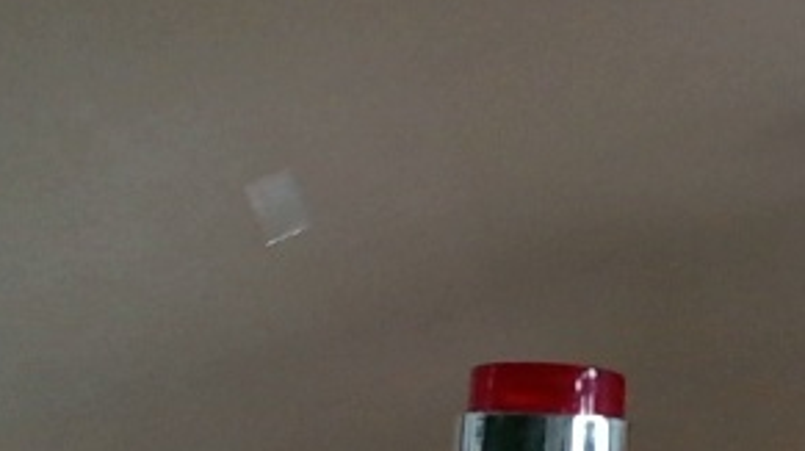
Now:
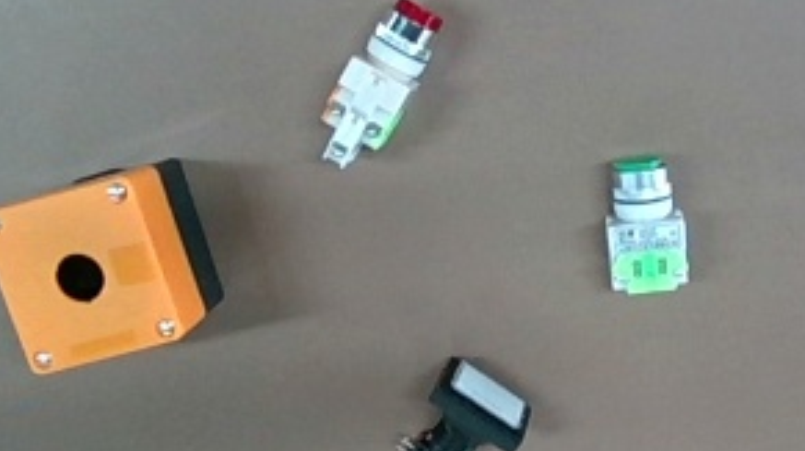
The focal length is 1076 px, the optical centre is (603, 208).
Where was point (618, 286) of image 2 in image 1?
out of view
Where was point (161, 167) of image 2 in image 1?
out of view
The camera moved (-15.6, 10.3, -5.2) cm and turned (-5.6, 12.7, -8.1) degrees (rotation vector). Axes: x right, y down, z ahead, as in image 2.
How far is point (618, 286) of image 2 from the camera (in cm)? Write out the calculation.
In image 1: out of view, so can't triangulate
Depth ~ 52.1 cm
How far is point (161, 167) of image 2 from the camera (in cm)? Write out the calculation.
In image 1: out of view, so can't triangulate
Depth ~ 50.8 cm
